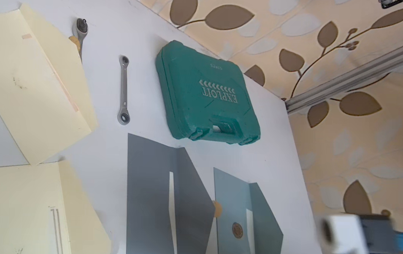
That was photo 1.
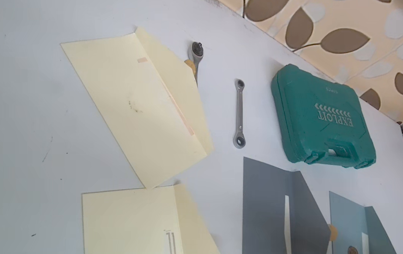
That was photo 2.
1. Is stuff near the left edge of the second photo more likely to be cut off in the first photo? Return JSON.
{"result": "yes"}
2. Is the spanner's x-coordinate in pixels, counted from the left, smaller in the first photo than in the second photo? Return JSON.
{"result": "yes"}
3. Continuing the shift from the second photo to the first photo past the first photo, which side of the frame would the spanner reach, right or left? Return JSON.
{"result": "left"}
